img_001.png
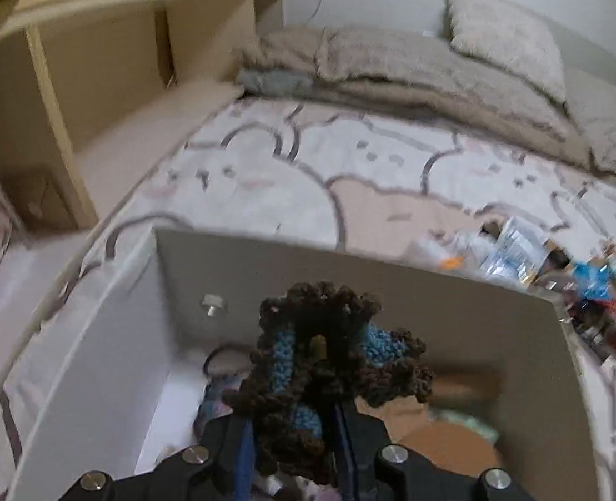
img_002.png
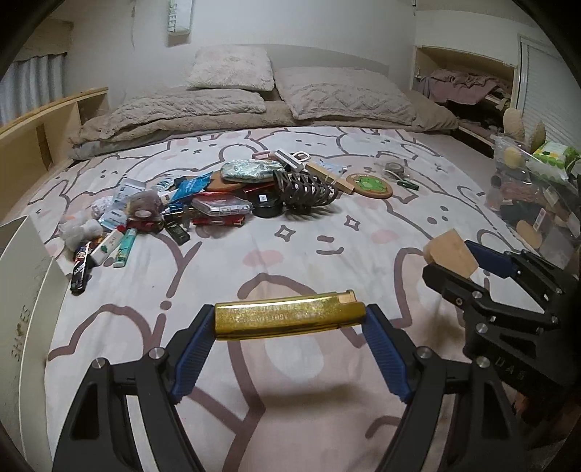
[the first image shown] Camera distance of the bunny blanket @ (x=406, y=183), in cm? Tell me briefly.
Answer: Somewhere near 51 cm.
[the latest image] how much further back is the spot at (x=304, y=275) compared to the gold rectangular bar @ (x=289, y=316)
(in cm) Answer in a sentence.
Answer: The gap is 13 cm.
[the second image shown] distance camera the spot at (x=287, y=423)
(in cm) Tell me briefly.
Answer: 13 cm, roughly.
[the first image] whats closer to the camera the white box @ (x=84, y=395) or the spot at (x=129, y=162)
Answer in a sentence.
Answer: That's the white box @ (x=84, y=395).
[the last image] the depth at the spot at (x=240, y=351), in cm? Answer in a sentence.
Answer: The spot at (x=240, y=351) sits about 17 cm away.
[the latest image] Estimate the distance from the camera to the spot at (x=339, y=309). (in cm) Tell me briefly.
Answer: About 11 cm.
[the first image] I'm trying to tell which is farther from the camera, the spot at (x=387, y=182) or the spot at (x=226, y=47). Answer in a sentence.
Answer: The spot at (x=226, y=47) is deeper.
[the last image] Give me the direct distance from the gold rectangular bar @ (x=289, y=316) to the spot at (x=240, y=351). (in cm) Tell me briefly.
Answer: Just about 10 cm.
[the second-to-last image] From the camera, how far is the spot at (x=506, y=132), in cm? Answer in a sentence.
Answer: I'd say 70 cm.
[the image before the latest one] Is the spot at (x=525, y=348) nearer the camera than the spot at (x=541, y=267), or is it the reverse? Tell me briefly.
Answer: The spot at (x=525, y=348), by the look of it.
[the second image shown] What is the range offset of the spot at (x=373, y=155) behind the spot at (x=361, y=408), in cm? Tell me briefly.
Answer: Around 42 cm deeper.
